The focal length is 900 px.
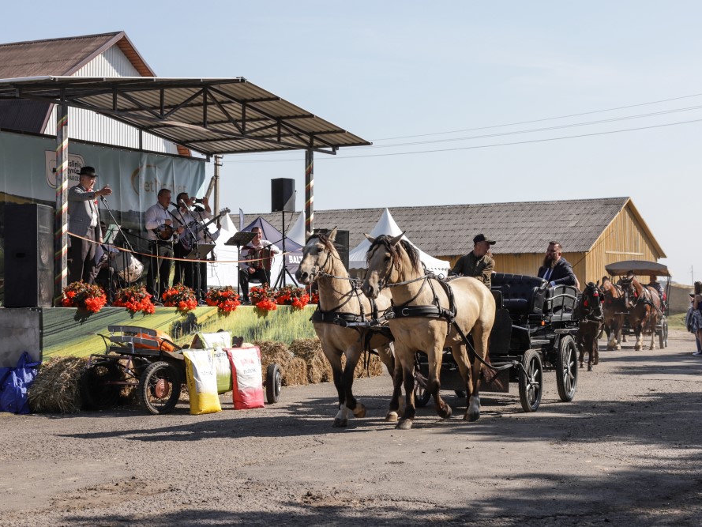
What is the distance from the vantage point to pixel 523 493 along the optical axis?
678 centimetres

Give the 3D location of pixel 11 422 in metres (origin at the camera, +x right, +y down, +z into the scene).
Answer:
(-4.44, 2.08, 11.85)

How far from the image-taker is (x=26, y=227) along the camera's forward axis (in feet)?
42.8

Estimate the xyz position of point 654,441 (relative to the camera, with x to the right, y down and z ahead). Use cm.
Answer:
(311, 182, 926)

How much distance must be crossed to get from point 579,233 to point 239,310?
103 ft

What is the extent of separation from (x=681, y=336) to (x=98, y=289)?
29288 millimetres

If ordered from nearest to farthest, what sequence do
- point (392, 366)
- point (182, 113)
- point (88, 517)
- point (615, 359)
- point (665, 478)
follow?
point (88, 517) < point (665, 478) < point (392, 366) < point (182, 113) < point (615, 359)

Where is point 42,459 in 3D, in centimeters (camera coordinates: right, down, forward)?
(-299, 190, 878)

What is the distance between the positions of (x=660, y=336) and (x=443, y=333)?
20.0 m

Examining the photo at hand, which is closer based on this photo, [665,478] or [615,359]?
[665,478]

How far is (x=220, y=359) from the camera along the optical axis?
12.7 meters

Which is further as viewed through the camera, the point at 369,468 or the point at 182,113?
the point at 182,113

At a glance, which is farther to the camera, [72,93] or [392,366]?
[72,93]

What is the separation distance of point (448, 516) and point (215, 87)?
11.2m

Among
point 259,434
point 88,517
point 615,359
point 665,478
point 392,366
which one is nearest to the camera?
point 88,517

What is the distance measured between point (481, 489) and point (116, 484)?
2.94 metres

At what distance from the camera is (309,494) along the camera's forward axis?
6.80 m

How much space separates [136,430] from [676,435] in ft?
20.1

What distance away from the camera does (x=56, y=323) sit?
13228 millimetres

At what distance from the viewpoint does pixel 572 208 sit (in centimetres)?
4793

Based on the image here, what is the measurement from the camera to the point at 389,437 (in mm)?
9631

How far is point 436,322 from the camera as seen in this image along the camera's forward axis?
10.1m

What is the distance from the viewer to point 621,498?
21.8 ft
